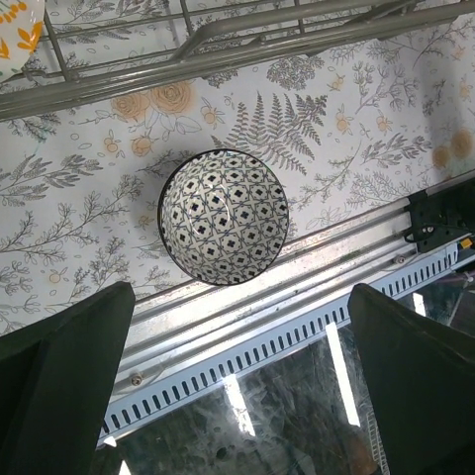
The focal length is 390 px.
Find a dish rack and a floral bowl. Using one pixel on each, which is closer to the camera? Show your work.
Dish rack: at (81, 84), depth ≈ 19.2 cm
Floral bowl: at (224, 212), depth ≈ 37.1 cm
Compare the depths: 19.2 < 37.1
Closer to the camera: dish rack
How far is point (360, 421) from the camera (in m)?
0.52
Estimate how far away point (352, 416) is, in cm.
51.4
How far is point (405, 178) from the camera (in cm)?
48.2
